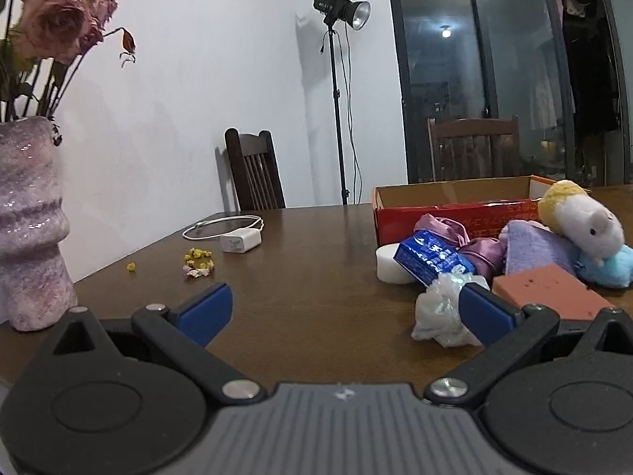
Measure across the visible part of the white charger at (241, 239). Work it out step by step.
True size ~ 7.0 cm
Edge pixels: (220, 243), (261, 237)
Size in the image = sqrt((261 - 220)**2 + (243 - 237)**2) = 41 px
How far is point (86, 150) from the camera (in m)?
0.493
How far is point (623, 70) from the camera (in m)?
1.906
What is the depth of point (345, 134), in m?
2.167
